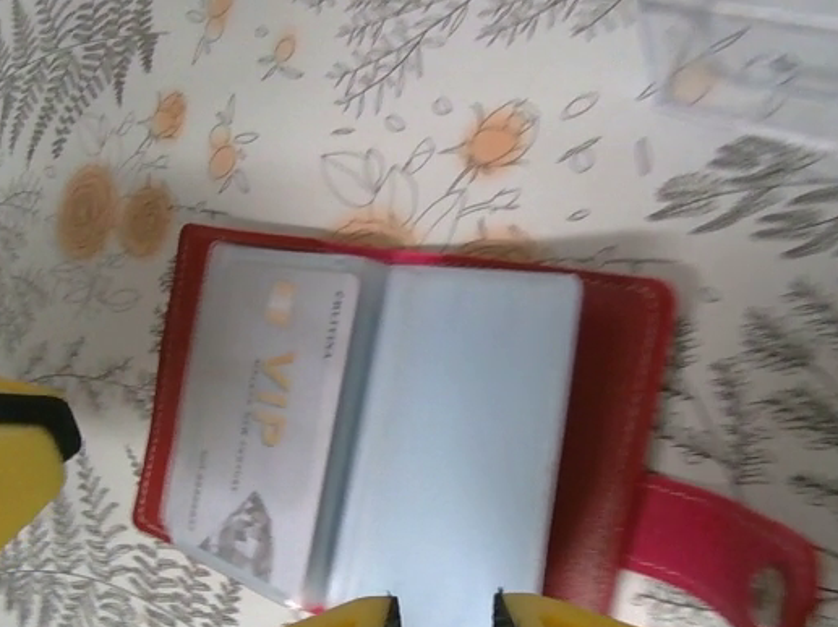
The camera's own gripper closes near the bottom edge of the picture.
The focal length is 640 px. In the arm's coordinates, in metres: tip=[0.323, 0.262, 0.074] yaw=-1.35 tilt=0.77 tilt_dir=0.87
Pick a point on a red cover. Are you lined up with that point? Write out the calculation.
Red cover: pixel (624, 334)
Where the gripper would land, going straight down: (572, 572)
Offset right in the picture ≈ 0.016 m
Offset up in the picture ≈ 0.051 m
Picture right, in the arm's axes = (cos(yaw), sin(yaw)) = (cos(-1.35), sin(-1.35)) = (0.219, -0.976)
Picture up, in the arm's axes = (-sin(yaw), cos(yaw)) = (0.976, 0.219)
Move = offset right × picture right + offset up × picture up = 0.016 × (0.219, -0.976) + 0.051 × (0.976, 0.219) = (0.053, -0.004) m
Goal = tip + move = (0.323, 0.262) + (0.053, -0.004) = (0.376, 0.258) m
Length of the move = √(0.053² + (-0.004)²) = 0.053 m
Lined up (within 0.02 m)? 0.053 ≥ 0.02, so no
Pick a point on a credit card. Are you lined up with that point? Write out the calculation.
Credit card: pixel (276, 321)
Where the gripper would land, going straight down: (572, 572)
Offset right in the picture ≈ -0.080 m
Offset up in the picture ≈ 0.066 m
Picture right, in the arm's axes = (cos(yaw), sin(yaw)) = (cos(-1.35), sin(-1.35)) = (0.219, -0.976)
Picture up, in the arm's axes = (-sin(yaw), cos(yaw)) = (0.976, 0.219)
Move = offset right × picture right + offset up × picture up = -0.080 × (0.219, -0.976) + 0.066 × (0.976, 0.219) = (0.047, 0.093) m
Goal = tip + move = (0.323, 0.262) + (0.047, 0.093) = (0.370, 0.355) m
Length of the move = √(0.047² + 0.093²) = 0.104 m
Lined up (within 0.02 m)? 0.104 ≥ 0.02, so no
